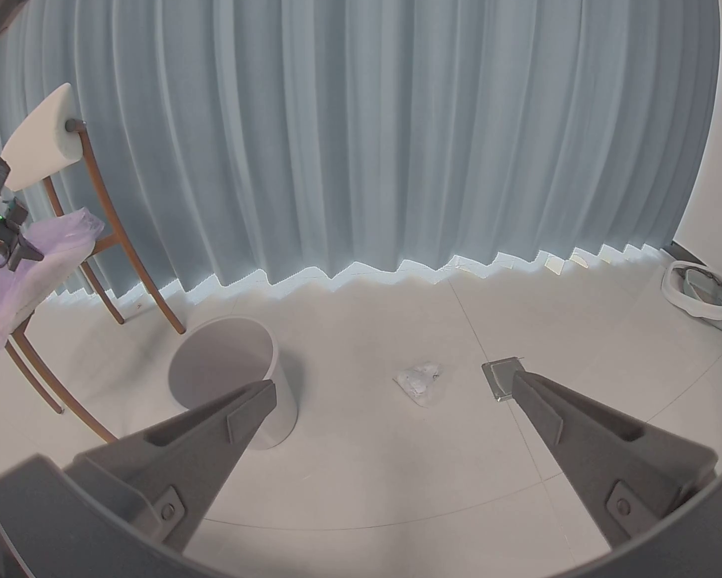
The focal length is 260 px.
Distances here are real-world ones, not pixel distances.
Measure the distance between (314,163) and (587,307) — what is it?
101.1 cm

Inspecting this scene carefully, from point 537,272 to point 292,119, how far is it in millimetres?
1019

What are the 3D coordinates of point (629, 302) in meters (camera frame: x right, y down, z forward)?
(0.997, 0.088, 0.664)

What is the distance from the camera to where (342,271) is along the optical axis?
973 millimetres

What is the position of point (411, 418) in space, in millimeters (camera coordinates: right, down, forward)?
(106, 292, 547)

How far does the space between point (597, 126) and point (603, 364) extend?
0.74 m

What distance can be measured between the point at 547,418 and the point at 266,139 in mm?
797

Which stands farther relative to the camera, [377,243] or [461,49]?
[377,243]

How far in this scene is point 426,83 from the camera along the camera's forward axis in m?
0.54

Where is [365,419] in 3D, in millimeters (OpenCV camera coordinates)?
(4, 294, 558)

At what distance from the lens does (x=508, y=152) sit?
626 mm

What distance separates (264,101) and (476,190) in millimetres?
687

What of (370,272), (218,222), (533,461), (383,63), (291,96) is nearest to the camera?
(533,461)

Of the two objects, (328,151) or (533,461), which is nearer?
(533,461)

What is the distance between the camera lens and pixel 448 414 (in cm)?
53.9

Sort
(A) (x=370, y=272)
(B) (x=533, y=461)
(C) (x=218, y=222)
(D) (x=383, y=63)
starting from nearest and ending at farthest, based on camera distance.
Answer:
(B) (x=533, y=461) → (D) (x=383, y=63) → (C) (x=218, y=222) → (A) (x=370, y=272)

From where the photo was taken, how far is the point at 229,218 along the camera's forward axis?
0.80 metres

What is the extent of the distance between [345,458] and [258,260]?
702mm

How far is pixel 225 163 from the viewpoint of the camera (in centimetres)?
69.9

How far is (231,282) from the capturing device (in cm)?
91.7

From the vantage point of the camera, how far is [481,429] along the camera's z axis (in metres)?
0.50

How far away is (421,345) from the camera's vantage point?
69.6 cm

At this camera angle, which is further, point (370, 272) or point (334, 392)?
point (370, 272)
